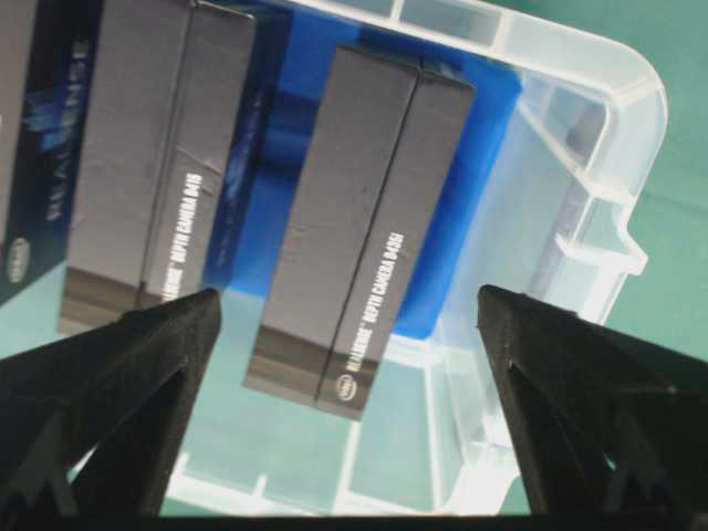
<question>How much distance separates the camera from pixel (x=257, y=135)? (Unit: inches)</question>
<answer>13.0 in</answer>
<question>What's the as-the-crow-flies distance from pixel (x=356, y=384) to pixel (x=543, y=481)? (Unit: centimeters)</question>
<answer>17.9 cm</answer>
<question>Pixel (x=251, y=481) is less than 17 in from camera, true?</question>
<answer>yes</answer>
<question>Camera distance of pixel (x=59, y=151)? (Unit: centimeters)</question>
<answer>31.9 cm</answer>
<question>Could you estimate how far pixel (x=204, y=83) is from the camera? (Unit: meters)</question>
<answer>0.265 m</answer>
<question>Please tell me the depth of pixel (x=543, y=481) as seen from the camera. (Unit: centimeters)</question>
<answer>12.0 cm</answer>
